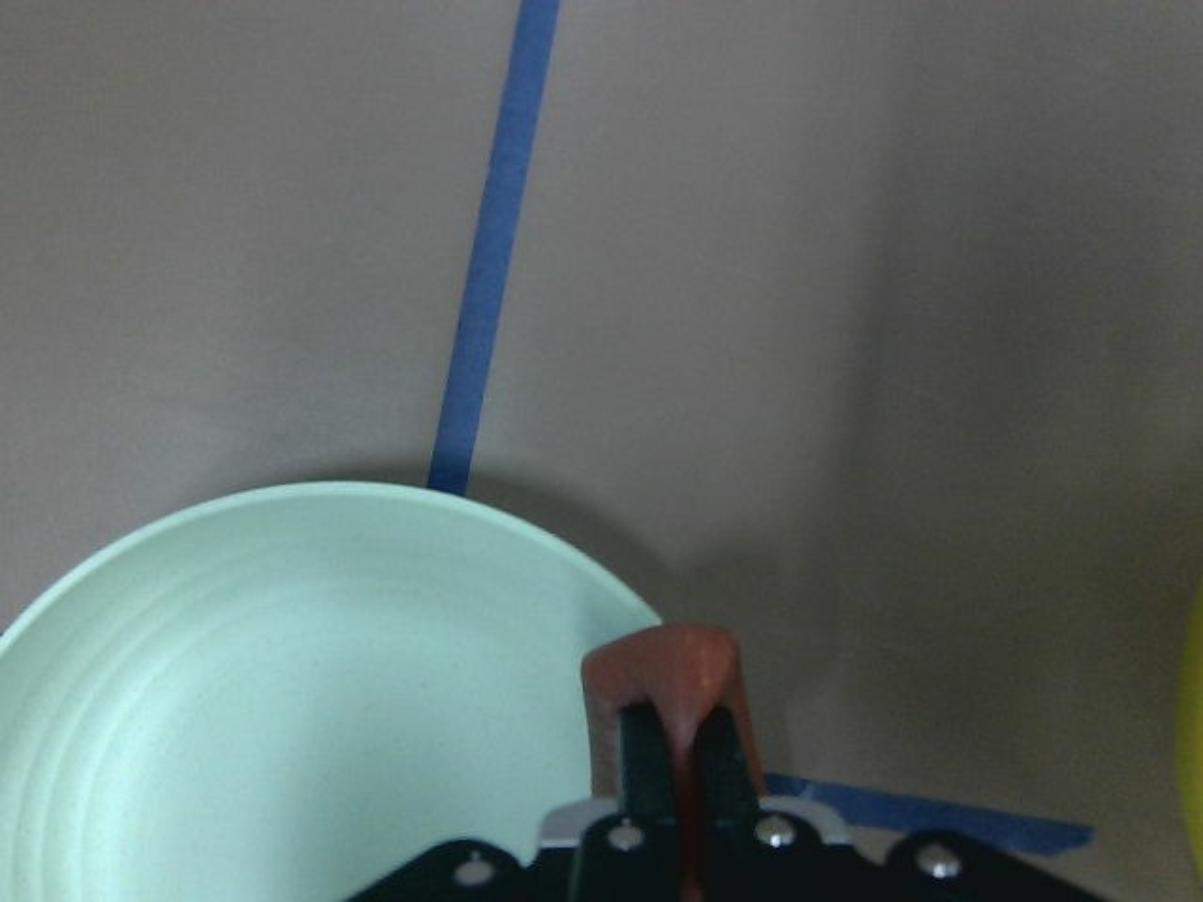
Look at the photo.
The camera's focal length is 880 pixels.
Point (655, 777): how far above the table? 0.10 meters
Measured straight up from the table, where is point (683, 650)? 0.08 meters
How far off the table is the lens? 0.23 meters
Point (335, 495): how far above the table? 0.02 meters
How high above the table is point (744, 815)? 0.12 meters
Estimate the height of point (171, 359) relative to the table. 0.00 meters
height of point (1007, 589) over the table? 0.00 meters
